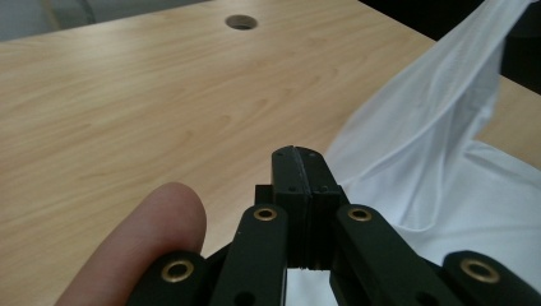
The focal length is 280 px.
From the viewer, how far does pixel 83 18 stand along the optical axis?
1.486 meters

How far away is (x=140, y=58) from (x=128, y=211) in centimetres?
20.8

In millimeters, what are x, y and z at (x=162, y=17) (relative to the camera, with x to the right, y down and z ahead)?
(-158, -200, 404)

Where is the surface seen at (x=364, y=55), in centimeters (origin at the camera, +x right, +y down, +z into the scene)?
(13.4, -14.0, 39.6)

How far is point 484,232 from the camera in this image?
0.761 ft

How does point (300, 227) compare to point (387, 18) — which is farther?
point (387, 18)

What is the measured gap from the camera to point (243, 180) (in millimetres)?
239

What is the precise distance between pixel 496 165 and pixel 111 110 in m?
0.398

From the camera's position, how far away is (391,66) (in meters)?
0.384

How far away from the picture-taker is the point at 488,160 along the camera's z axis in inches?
11.38

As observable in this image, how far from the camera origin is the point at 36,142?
9.49 inches

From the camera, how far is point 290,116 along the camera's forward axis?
0.297 metres

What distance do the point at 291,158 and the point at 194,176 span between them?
15.6 centimetres

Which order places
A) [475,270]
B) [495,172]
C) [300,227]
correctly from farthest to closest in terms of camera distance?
[495,172] > [300,227] > [475,270]

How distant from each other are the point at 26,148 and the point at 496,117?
19.65 inches

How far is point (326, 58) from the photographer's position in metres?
0.380

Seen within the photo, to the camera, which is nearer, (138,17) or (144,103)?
(144,103)
